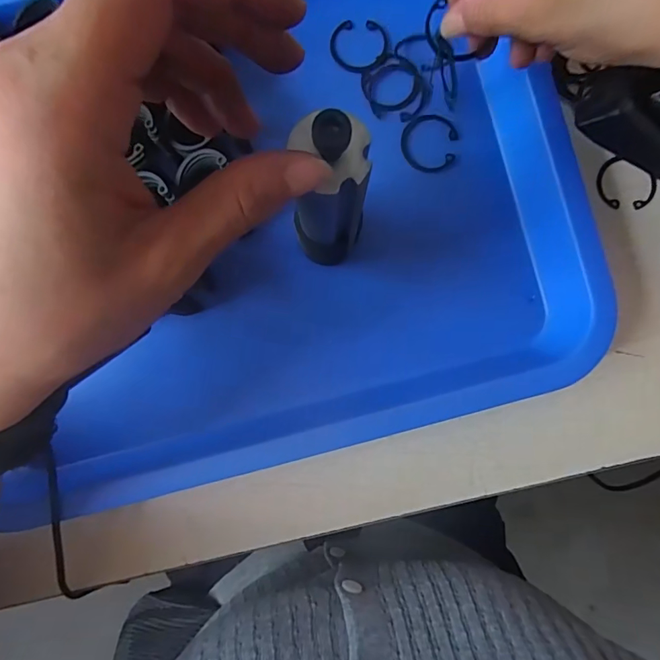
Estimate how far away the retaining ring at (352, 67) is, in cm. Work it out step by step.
Edges: (329, 47), (389, 47)
Physical span ~ 3.8 cm
Span in the image = 389 - 329 = 60 px
Focal length ~ 450 px
Depth = focal length * physical span / span in the image = 450 * 3.8 / 60 = 28.5 cm
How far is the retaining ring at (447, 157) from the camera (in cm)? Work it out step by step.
Edges: (429, 114), (429, 173)
Physical span ~ 3.7 cm
Span in the image = 173 - 114 = 59 px
Depth = focal length * physical span / span in the image = 450 * 3.7 / 59 = 28.2 cm
